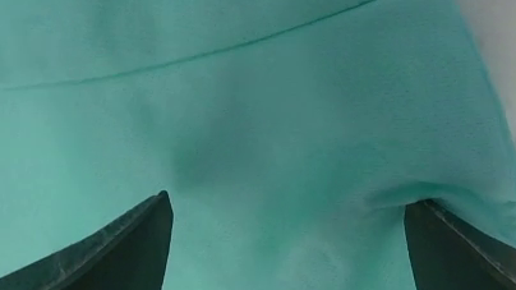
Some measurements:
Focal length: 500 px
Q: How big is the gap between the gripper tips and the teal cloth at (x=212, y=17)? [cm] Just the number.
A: 5.9
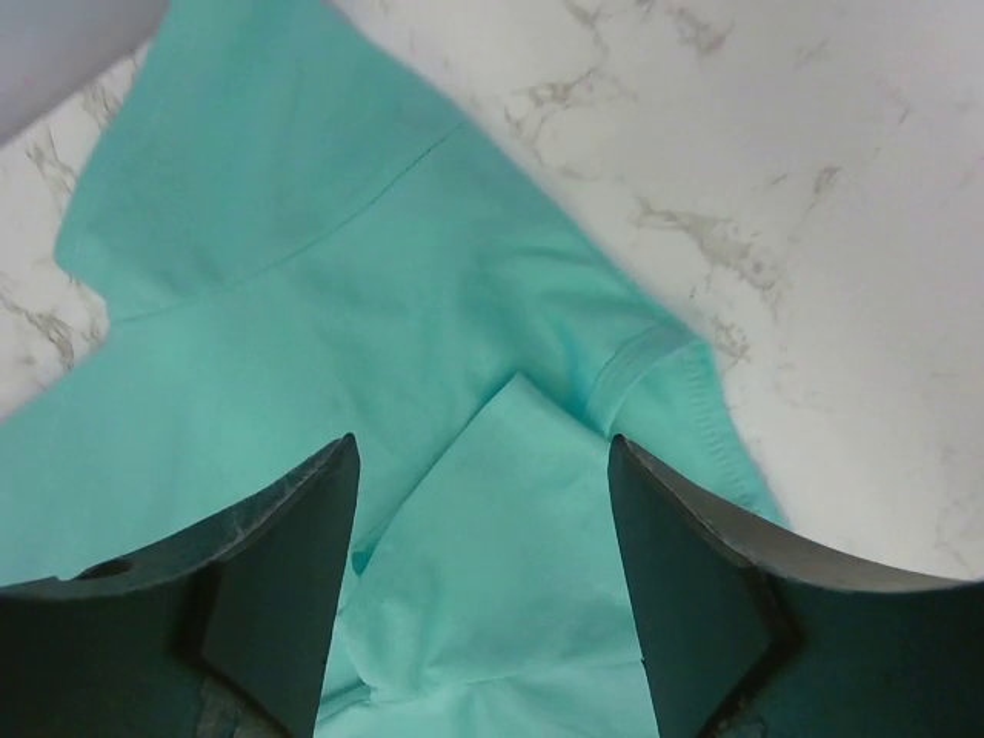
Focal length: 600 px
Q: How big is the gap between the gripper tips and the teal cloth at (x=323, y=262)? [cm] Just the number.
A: 15.5
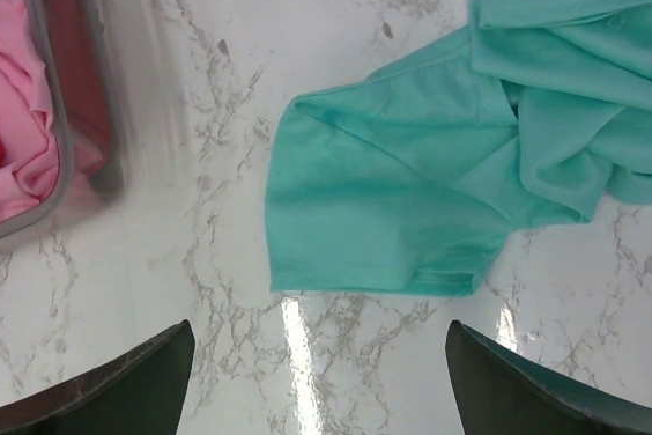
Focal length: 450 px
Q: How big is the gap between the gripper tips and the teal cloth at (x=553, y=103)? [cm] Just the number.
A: 20.9
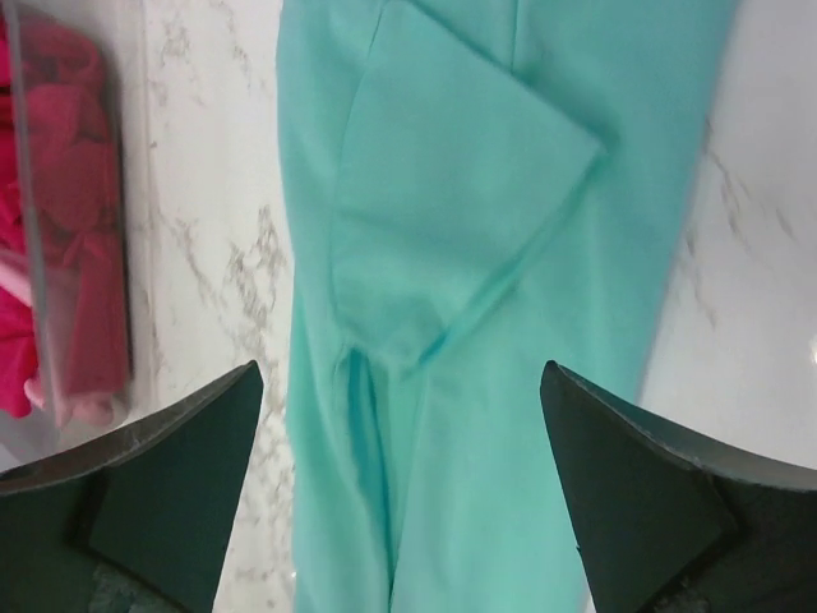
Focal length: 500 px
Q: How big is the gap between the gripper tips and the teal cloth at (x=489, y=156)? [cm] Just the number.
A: 15.0
